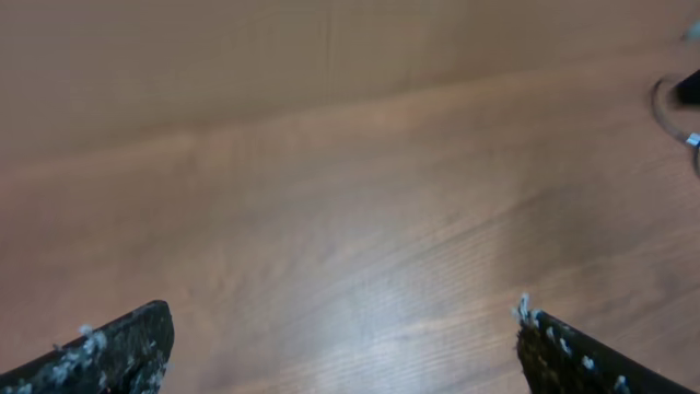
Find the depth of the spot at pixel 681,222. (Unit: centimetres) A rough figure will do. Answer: About 54 cm.
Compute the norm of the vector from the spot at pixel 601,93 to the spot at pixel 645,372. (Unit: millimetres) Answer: About 774 mm.
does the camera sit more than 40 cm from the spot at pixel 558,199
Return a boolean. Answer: True
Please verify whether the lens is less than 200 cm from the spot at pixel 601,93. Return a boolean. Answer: True
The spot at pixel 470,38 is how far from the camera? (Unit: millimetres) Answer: About 589 mm.
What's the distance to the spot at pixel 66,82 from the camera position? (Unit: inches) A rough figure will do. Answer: About 17 in.
